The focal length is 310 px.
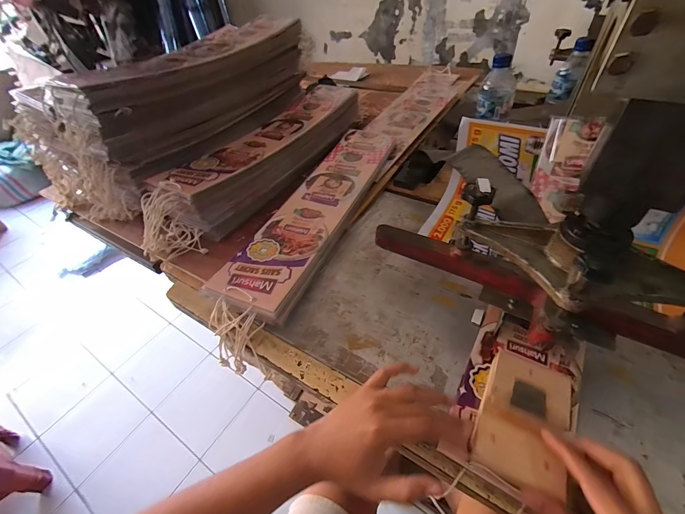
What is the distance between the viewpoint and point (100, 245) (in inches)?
81.73

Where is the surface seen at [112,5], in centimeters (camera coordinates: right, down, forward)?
(-121.8, -133.3, 166.5)

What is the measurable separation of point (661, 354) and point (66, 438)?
2.030m

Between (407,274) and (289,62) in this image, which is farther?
(289,62)

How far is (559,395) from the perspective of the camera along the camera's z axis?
33.5 cm

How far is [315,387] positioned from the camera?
40.6 centimetres

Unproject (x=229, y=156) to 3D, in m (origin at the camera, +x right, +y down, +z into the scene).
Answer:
(-0.227, -0.203, 0.633)

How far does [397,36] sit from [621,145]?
68.38 inches

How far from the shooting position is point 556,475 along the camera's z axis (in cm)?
28.7

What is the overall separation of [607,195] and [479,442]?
0.263 m

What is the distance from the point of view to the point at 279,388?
1300mm

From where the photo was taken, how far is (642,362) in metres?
0.395

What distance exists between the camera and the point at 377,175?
688mm

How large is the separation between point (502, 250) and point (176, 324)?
5.665 ft

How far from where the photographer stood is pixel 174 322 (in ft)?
5.493

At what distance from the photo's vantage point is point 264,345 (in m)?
0.451

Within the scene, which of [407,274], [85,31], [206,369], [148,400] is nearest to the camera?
[407,274]

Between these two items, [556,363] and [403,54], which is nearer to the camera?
[556,363]

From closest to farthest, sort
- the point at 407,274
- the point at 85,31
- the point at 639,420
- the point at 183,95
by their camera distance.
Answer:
the point at 639,420, the point at 407,274, the point at 183,95, the point at 85,31

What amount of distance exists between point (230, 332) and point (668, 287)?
0.518m

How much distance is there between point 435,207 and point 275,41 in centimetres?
55.2

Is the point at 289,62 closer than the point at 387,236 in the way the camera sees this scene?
No

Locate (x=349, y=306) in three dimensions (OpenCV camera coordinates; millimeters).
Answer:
(11, 76, 485)
